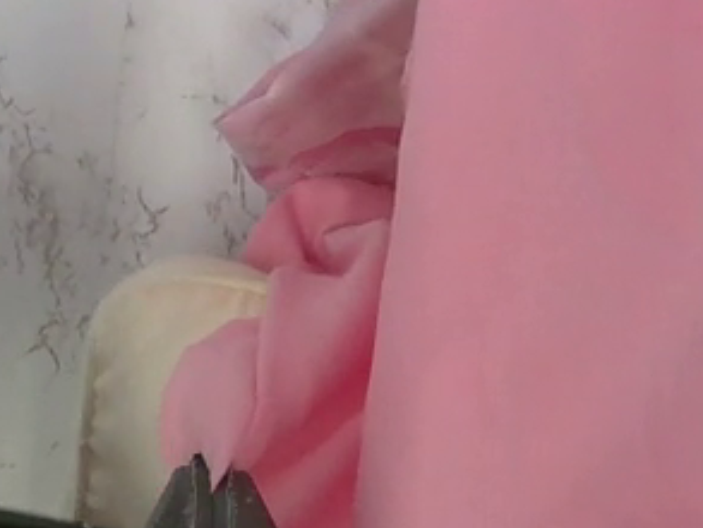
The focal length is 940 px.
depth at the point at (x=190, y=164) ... 31.1 centimeters.
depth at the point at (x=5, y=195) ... 29.8 centimeters.
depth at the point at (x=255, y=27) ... 32.1 centimeters.
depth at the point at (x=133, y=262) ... 30.4 centimeters.
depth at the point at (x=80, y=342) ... 29.7 centimeters.
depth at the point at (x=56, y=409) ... 29.3 centimeters.
